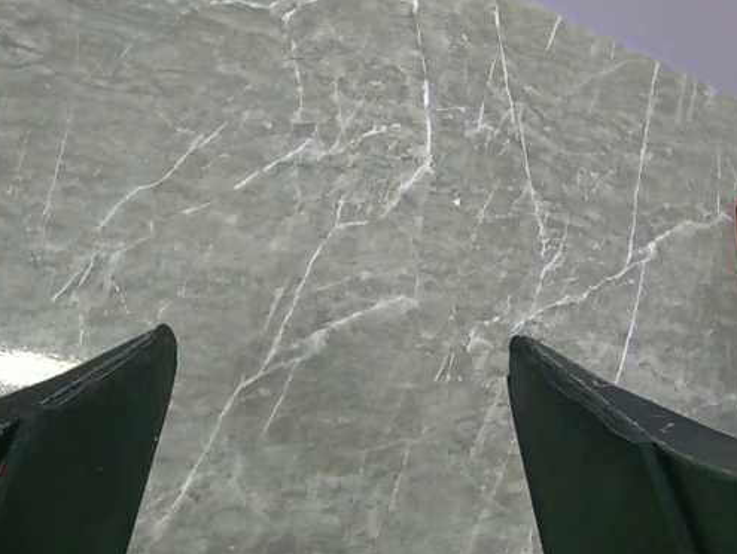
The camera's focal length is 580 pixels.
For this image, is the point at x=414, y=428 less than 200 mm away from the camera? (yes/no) No
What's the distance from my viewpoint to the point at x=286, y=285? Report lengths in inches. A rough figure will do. Its depth is about 17 in.
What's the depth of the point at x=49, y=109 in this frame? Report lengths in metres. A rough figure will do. It's roughly 0.41 m from the lens.
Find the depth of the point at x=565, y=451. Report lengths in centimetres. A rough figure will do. 11 cm or so.
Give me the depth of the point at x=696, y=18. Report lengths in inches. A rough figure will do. The point at x=696, y=18 sits about 26 in away.
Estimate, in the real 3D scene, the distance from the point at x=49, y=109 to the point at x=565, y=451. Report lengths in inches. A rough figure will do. Just about 17 in.
